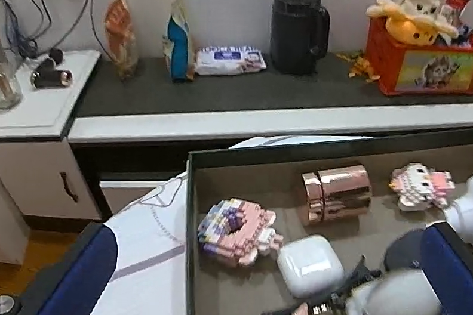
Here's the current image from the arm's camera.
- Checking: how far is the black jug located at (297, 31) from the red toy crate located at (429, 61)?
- about 37.3 cm
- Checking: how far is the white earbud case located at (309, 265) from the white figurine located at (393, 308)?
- about 7.7 cm
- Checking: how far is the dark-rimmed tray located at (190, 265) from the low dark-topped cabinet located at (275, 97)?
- about 76.8 cm
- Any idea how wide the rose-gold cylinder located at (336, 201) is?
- about 5.2 cm
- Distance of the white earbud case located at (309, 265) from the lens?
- about 24.5 cm
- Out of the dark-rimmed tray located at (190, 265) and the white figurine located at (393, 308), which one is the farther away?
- the dark-rimmed tray
